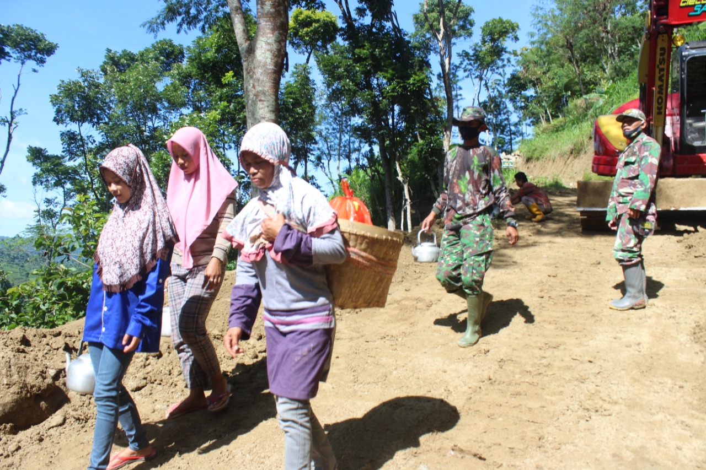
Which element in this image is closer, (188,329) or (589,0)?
(188,329)

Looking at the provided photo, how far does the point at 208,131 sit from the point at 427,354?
40.8 ft

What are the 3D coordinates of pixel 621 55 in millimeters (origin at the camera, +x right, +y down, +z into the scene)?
(13081, -8748, 26391)

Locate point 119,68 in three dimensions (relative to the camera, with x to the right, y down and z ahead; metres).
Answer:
(-13.47, -9.61, 31.28)

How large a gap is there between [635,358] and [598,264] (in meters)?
2.78

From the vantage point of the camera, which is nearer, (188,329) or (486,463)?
(486,463)

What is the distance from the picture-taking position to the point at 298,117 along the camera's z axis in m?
17.0

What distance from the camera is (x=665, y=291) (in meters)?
5.24

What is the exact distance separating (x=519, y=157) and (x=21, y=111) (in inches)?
930

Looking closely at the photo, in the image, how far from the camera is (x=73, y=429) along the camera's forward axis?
3.69 m

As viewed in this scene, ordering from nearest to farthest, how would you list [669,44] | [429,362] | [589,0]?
[429,362] < [669,44] < [589,0]

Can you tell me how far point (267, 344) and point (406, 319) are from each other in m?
3.00

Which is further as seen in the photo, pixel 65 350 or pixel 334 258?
pixel 65 350

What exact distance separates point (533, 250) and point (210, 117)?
10652 millimetres

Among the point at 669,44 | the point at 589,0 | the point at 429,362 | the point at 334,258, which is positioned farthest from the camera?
the point at 589,0

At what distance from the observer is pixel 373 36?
1564 cm

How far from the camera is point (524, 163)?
20203mm

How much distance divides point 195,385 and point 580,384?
257 centimetres

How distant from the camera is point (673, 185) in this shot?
6996 mm

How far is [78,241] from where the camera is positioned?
6.05 metres

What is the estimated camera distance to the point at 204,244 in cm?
334

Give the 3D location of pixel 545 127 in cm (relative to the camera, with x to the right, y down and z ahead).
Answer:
(904, -506, 2552)

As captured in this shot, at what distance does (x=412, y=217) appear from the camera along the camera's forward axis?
20797mm
